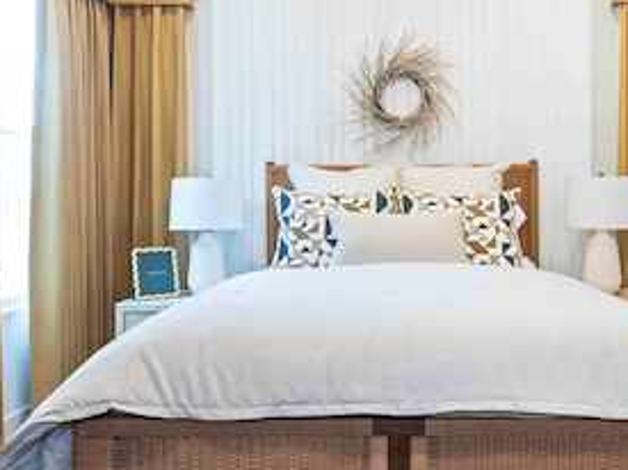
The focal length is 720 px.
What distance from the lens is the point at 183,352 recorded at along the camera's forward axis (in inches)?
70.3

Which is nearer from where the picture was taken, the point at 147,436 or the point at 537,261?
the point at 147,436

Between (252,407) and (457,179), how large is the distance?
2.11m

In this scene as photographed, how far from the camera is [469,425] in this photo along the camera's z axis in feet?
5.50

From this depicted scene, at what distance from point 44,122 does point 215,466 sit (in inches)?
88.5

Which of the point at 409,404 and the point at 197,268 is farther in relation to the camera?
the point at 197,268

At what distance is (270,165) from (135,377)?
2.26m

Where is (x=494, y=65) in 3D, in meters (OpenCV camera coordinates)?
(0.99, -0.93, 3.79)

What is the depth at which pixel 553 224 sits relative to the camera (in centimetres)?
380

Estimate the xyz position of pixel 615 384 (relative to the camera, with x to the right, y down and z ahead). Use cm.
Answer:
(70, 34, 164)

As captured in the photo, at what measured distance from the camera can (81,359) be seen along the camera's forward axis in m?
3.79

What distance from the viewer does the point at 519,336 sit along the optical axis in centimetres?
170

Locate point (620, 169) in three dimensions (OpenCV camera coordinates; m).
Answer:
(1.66, -0.35, 3.75)

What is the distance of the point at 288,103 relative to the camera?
395 centimetres

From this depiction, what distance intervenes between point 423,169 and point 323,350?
2.05 meters

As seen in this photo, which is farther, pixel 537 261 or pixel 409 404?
pixel 537 261

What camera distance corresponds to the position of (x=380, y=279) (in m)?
2.18

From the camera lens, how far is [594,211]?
339cm

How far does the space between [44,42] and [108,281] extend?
1.28 metres

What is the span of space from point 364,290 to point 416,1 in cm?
235

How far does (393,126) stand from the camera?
3857 mm
